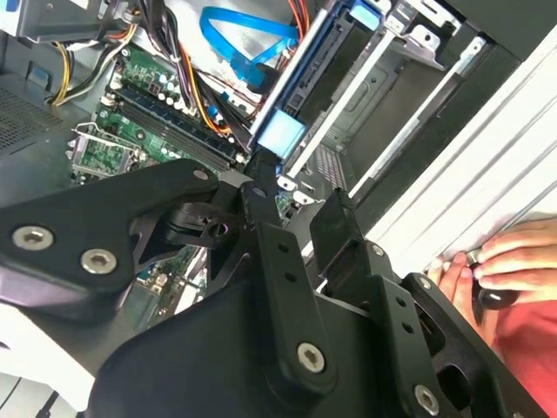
Question: How much distance lies between the point at column 61, row 101 and the disk located at column 278, row 131, point to point in meters? Answer in a sentence.
Answer: A straight line from the point at column 61, row 101 to the disk located at column 278, row 131 would be 0.267 m long.

Question: In the actual world, the point at column 51, row 47 is how far from the point at column 224, row 341 in meters? Answer in a sentence.
Answer: In the real scene, the point at column 51, row 47 and the point at column 224, row 341 are separated by 0.406 m, point to point.

Question: How far off is the point at column 350, row 328 from the point at column 186, row 381 in meters? Answer in a sentence.
Answer: The estimated distance from the point at column 350, row 328 to the point at column 186, row 381 is 0.044 m.

Question: So how far away from us is the disk located at column 278, row 131 in this picture in meters? Answer in a sentence.
Answer: From where the picture was taken, the disk located at column 278, row 131 is about 0.225 m away.

